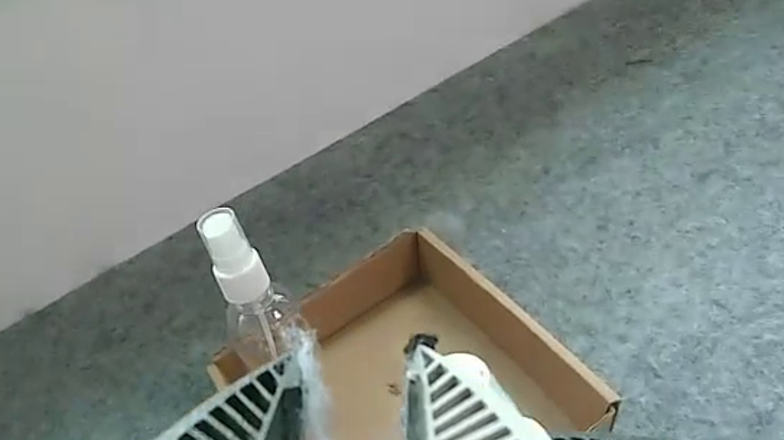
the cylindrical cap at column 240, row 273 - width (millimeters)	19
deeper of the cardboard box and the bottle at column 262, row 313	cardboard box
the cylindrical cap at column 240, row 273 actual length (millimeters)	45
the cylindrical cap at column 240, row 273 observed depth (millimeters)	290
